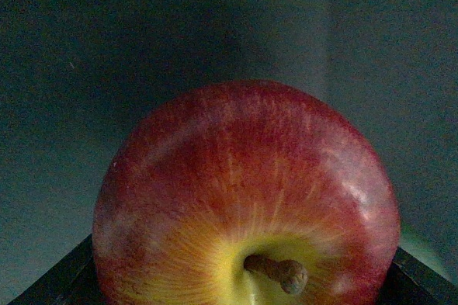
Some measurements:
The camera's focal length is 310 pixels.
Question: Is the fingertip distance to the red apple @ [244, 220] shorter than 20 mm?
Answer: nope

